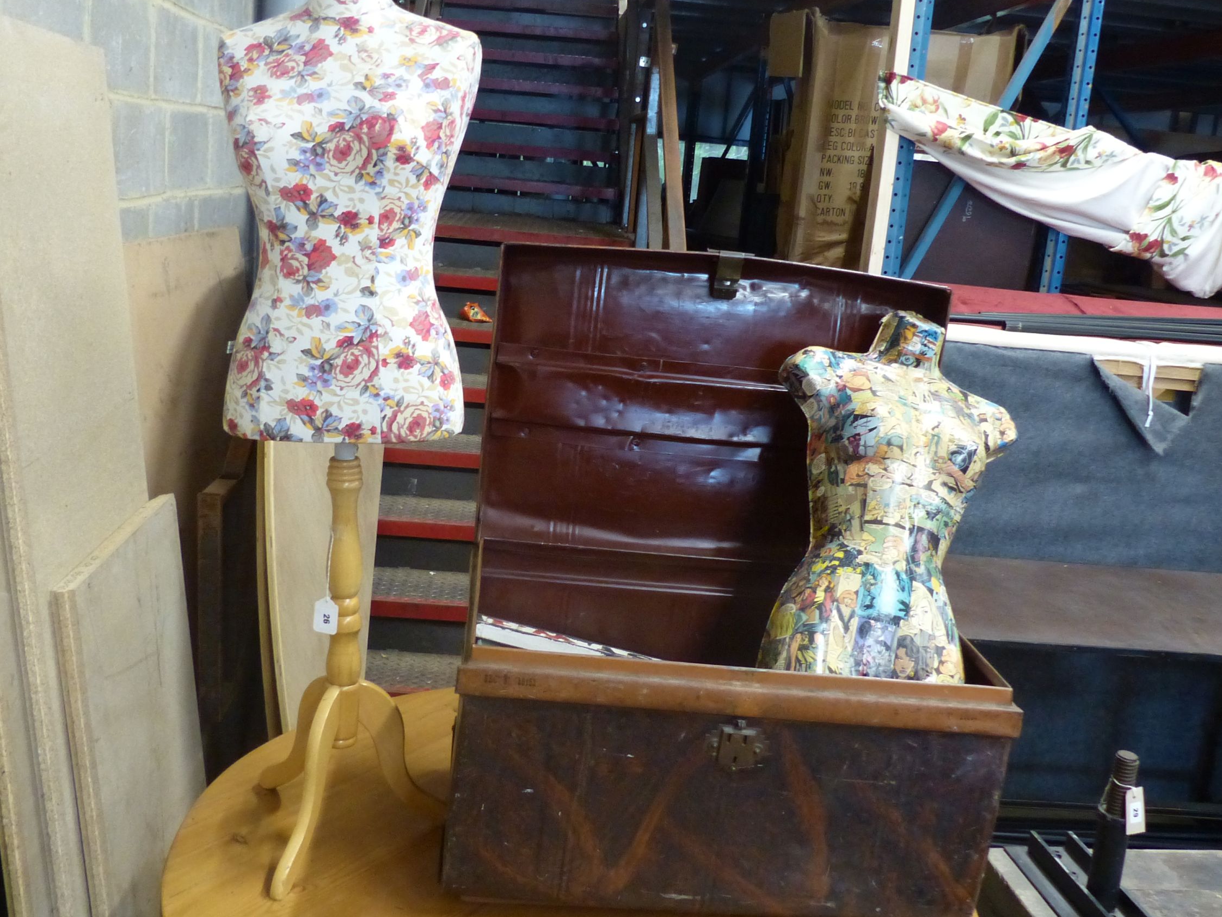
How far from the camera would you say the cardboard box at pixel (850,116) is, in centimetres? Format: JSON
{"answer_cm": 411.7}
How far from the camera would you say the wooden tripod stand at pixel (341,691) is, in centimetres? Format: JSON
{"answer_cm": 188.2}
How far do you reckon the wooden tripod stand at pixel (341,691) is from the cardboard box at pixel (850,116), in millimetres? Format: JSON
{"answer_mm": 2761}
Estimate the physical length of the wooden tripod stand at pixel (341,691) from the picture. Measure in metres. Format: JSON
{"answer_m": 0.597}
